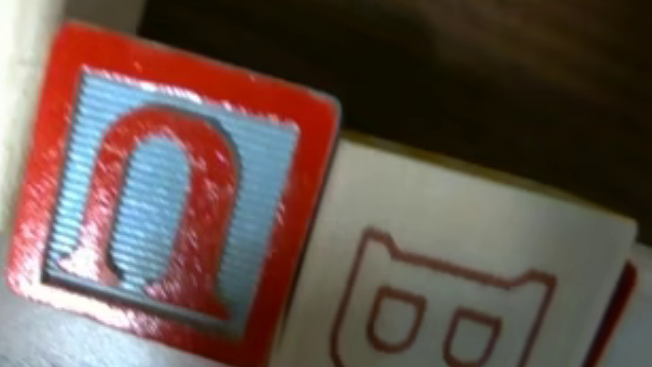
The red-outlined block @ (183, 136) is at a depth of 6.8 cm.
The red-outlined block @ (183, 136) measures 2.9 cm across.
